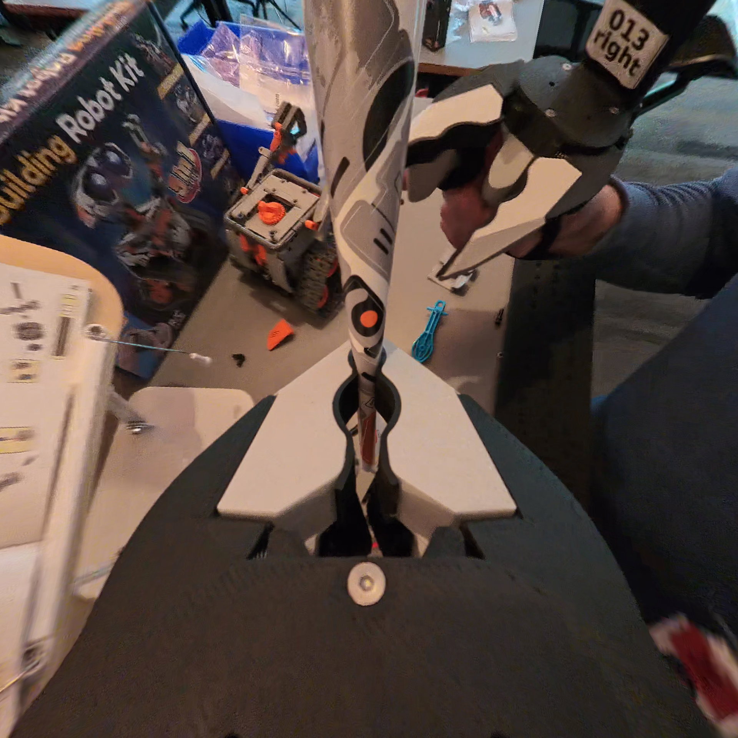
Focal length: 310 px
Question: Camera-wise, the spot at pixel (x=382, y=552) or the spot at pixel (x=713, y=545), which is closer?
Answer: Pretty sure it's the spot at pixel (x=713, y=545).

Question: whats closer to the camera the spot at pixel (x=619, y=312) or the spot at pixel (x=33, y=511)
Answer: The spot at pixel (x=33, y=511).

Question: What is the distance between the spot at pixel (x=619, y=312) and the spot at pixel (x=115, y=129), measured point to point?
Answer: ~192.2 cm

